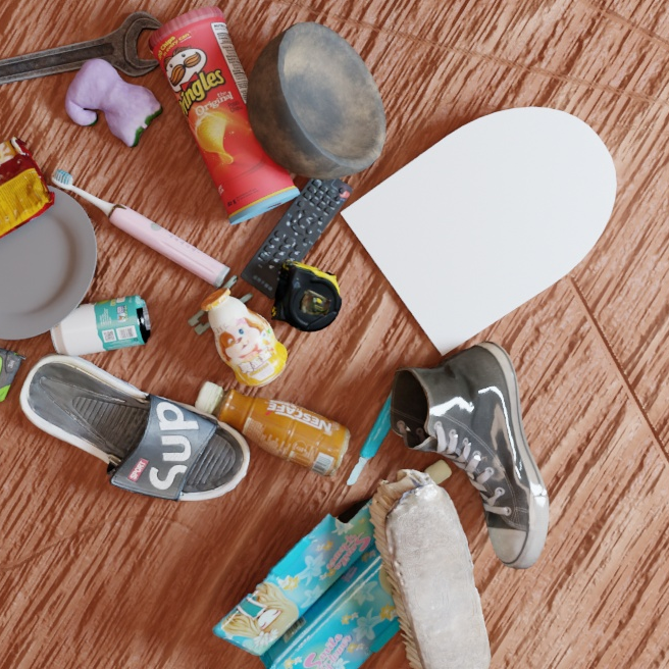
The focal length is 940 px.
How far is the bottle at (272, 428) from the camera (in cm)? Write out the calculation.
Opposite edges: (198, 394), (344, 454)
True span parallel to the image plane ≈ 17.1 cm
Span in the image = sqrt((344 - 198)^2 + (454 - 394)^2) = 158 px
Depth = focal length * true span / span in the image = 940 * 17.1 / 158 = 101.7 cm
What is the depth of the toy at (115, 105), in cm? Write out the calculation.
Opposite edges: (73, 78), (146, 128)
True span parallel to the image plane ≈ 9.7 cm
Span in the image = sqrt((146 - 73)^2 + (128 - 78)^2) = 88 px
Depth = focal length * true span / span in the image = 940 * 9.7 / 88 = 103.6 cm
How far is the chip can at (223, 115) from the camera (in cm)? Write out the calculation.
Opposite edges: (179, 15), (267, 211)
True span parallel to the image plane ≈ 22.8 cm
Span in the image = sqrt((267 - 179)^2 + (211 - 15)^2) = 215 px
Depth = focal length * true span / span in the image = 940 * 22.8 / 215 = 99.7 cm
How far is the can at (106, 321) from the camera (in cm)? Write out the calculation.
Opposite edges: (51, 336), (149, 318)
True span parallel to the image plane ≈ 10.9 cm
Span in the image = sqrt((149 - 51)^2 + (336 - 318)^2) = 100 px
Depth = focal length * true span / span in the image = 940 * 10.9 / 100 = 102.5 cm
